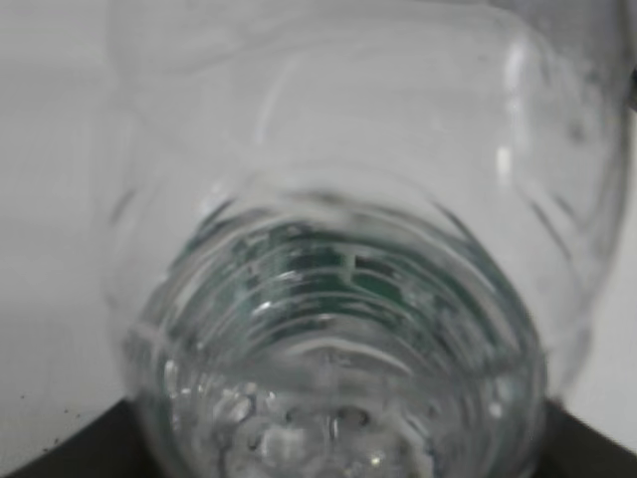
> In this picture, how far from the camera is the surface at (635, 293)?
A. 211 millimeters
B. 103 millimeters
A
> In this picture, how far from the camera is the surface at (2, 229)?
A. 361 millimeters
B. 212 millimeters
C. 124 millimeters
B
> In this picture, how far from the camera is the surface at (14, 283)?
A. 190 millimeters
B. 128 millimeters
A
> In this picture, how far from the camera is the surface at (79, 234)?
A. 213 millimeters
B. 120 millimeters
A
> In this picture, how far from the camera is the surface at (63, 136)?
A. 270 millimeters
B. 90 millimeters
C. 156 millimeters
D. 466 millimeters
A
